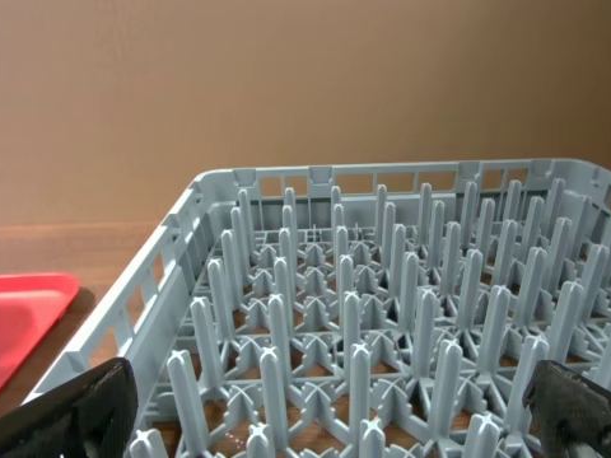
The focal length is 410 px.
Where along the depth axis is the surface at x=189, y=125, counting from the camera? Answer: I'd say 0.585 m.
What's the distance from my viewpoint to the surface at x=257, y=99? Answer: Around 0.570 m.
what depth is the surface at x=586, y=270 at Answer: About 0.378 m.
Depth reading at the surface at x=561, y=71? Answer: The surface at x=561, y=71 sits about 0.549 m away.
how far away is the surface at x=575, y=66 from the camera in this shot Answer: Roughly 0.546 m.
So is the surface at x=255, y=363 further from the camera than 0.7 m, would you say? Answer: No.
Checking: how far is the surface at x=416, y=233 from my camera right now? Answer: Depth: 0.495 m.
